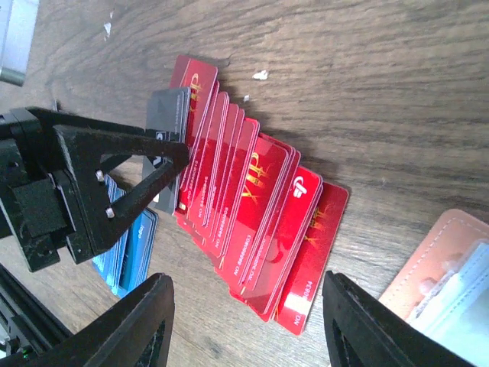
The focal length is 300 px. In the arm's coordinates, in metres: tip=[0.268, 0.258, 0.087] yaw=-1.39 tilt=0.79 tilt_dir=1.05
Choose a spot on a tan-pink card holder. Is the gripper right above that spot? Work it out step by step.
Tan-pink card holder: at (447, 256)
Where the gripper would land: (333, 255)
Error right in the picture ≈ 0.049 m
Error up in the picture ≈ 0.006 m
Picture right, in the arm's axes = (cos(yaw), sin(yaw)) = (cos(-1.39), sin(-1.39)) = (0.180, -0.984)
Picture up, in the arm's axes = (-sin(yaw), cos(yaw)) = (0.984, 0.180)
Move = error right · picture right + error up · picture up = 0.049 · (0.180, -0.984) + 0.006 · (0.984, 0.180) = (0.015, -0.047) m
Goal = tip + move = (0.268, 0.258) + (0.015, -0.047) = (0.283, 0.211) m
Distance to move = √(0.015² + (-0.047)²) = 0.049 m
Lined up (within 0.02 m)? 0.049 ≥ 0.02, so no
